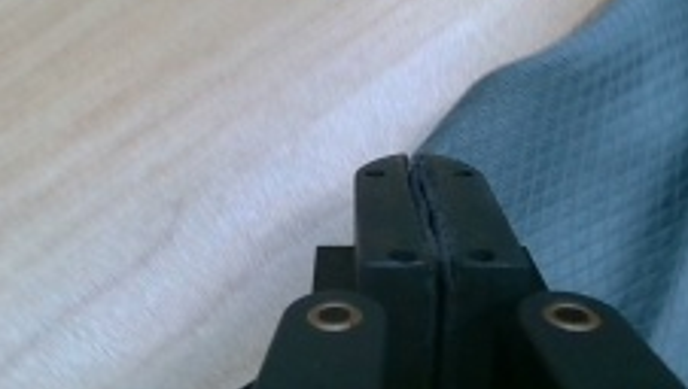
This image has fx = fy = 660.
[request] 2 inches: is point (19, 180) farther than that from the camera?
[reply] yes
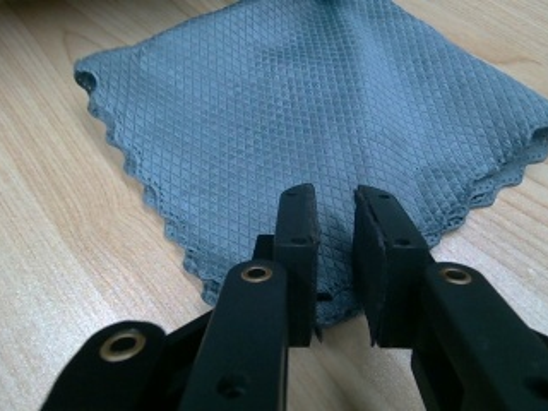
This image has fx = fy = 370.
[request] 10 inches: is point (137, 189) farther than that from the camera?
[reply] no
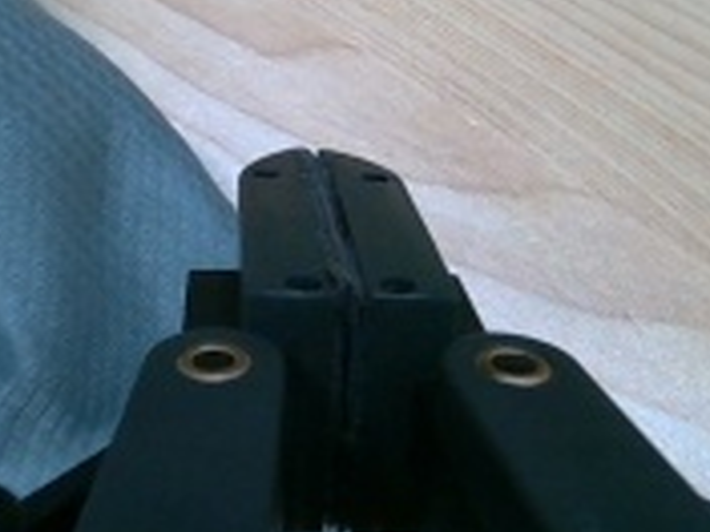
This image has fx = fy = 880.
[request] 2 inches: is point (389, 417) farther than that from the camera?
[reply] yes
